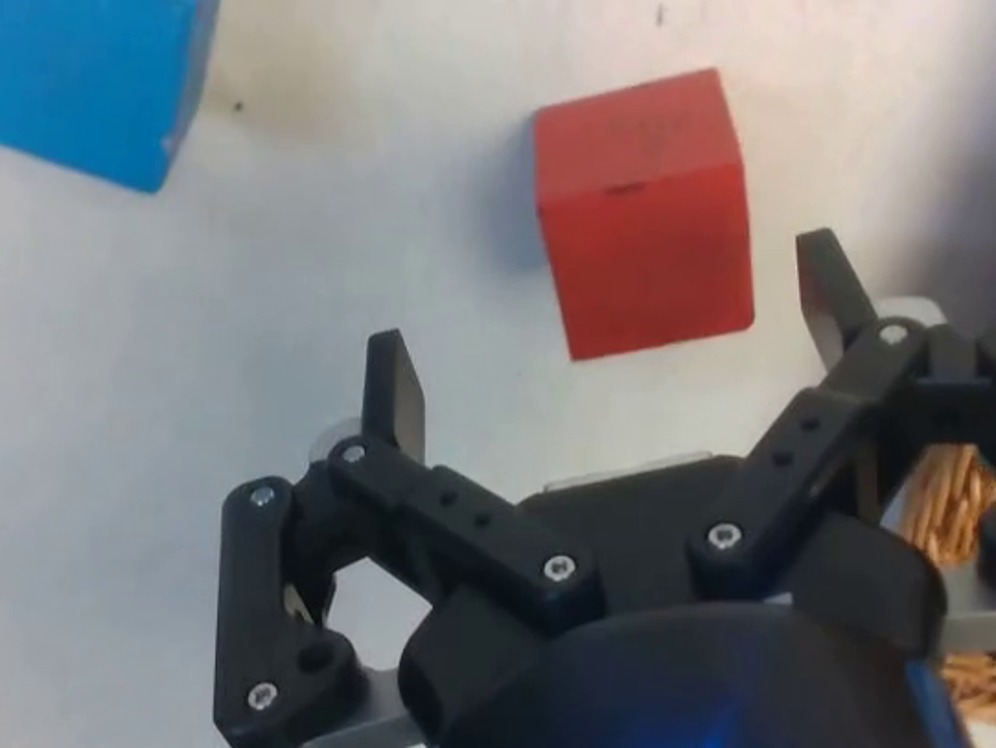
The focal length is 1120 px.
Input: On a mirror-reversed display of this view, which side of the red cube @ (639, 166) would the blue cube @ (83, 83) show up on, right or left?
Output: right
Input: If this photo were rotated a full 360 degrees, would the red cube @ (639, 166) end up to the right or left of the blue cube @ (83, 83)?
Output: right
